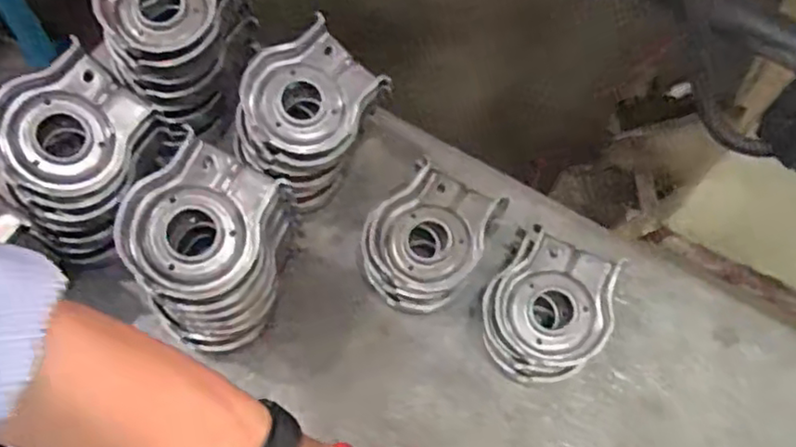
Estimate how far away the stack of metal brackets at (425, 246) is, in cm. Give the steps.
Edges: (454, 179), (391, 307)
Physical span ≈ 13.8 cm
Span in the image = √((454 − 391)² + (307 − 179)²) = 143 px
Focal length ≈ 650 px
Depth = focal length × physical span ÷ span in the image = 650 × 13.8 ÷ 143 = 62.7 cm
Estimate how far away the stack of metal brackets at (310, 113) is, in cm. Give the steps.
Edges: (353, 57), (253, 168)
Physical span ≈ 14.7 cm
Span in the image = √((353 − 253)² + (168 − 57)²) = 149 px
Depth = focal length × physical span ÷ span in the image = 650 × 14.7 ÷ 149 = 64.1 cm
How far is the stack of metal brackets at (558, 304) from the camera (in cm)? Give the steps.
Edges: (537, 225), (537, 382)
Physical span ≈ 14.9 cm
Span in the image = 382 − 225 = 157 px
Depth = focal length × physical span ÷ span in the image = 650 × 14.9 ÷ 157 = 61.7 cm
